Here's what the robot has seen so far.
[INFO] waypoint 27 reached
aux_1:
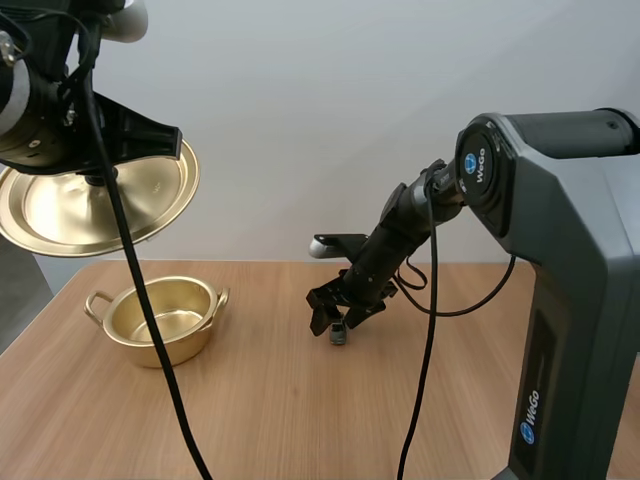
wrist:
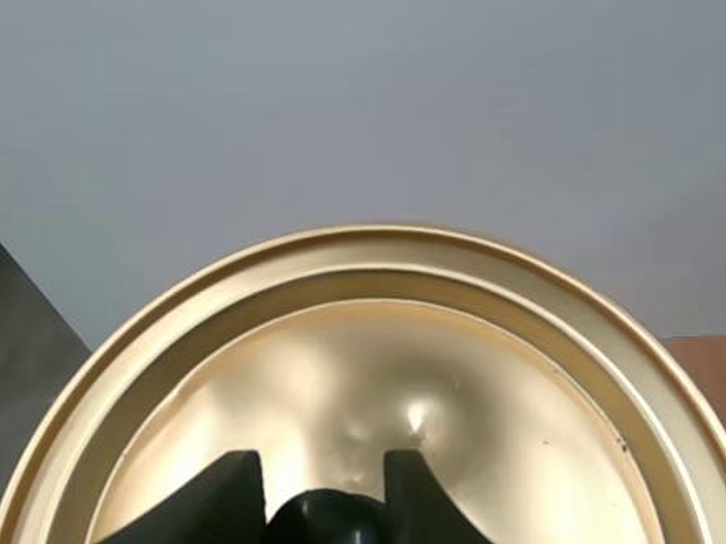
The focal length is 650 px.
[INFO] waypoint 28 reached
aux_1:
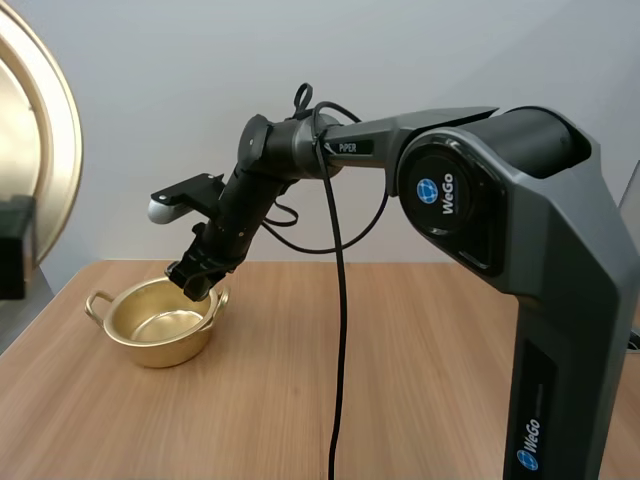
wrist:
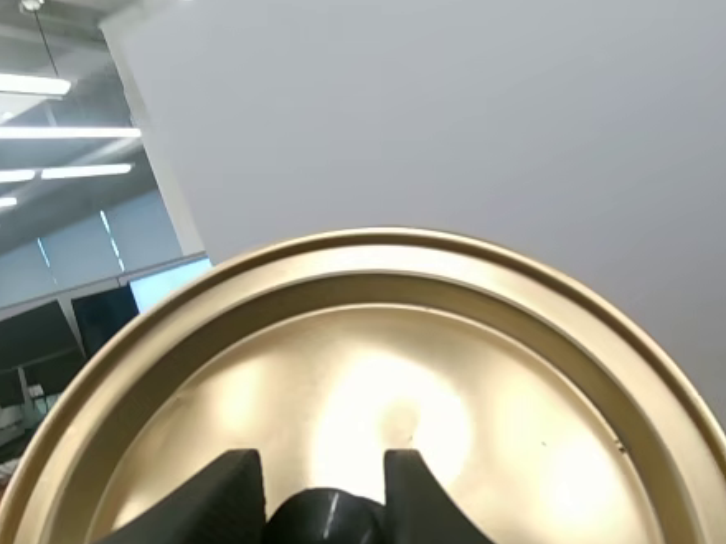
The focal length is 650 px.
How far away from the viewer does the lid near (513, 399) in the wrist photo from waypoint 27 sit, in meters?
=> Looking through the camera, the lid near (513, 399) in the wrist photo from waypoint 27 is about 0.149 meters away.
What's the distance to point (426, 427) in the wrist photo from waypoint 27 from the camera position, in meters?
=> The distance between the lens and point (426, 427) in the wrist photo from waypoint 27 is 0.152 meters.
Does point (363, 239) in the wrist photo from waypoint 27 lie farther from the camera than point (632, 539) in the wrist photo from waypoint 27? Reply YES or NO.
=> YES
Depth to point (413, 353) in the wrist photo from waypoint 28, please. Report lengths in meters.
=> Point (413, 353) in the wrist photo from waypoint 28 appears at a camera distance of 0.155 meters.
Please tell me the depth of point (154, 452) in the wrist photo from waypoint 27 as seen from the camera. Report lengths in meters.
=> The depth of point (154, 452) in the wrist photo from waypoint 27 is 0.158 meters.
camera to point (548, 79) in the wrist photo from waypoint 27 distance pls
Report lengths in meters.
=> The image puts point (548, 79) in the wrist photo from waypoint 27 at a depth of 0.418 meters.
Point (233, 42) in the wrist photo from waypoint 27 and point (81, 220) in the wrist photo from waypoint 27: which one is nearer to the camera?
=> Of point (81, 220) in the wrist photo from waypoint 27 and point (233, 42) in the wrist photo from waypoint 27, the one nearer the lens is point (233, 42) in the wrist photo from waypoint 27.
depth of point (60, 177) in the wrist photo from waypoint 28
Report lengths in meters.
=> The image puts point (60, 177) in the wrist photo from waypoint 28 at a depth of 3.983 meters.
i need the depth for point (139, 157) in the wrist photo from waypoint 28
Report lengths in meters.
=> Relative to the camera, point (139, 157) in the wrist photo from waypoint 28 sits at a depth of 3.735 meters.
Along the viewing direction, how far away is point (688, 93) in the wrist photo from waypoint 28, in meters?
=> The distance from the camera to point (688, 93) in the wrist photo from waypoint 28 is 0.551 meters.
